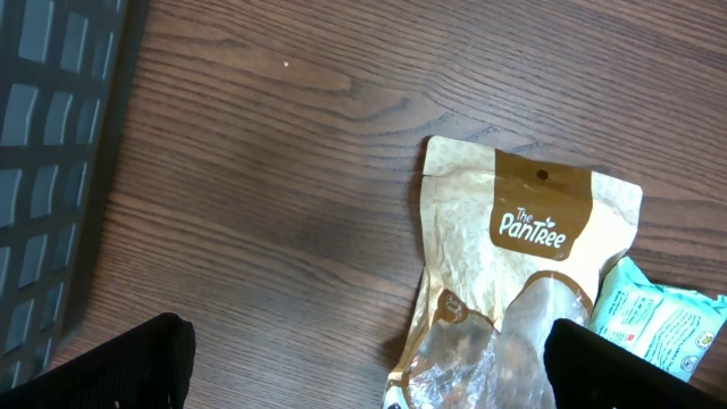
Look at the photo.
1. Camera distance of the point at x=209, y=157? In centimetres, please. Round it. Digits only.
25
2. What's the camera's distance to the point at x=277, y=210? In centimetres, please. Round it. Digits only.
26
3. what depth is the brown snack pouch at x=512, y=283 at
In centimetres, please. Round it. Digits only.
23
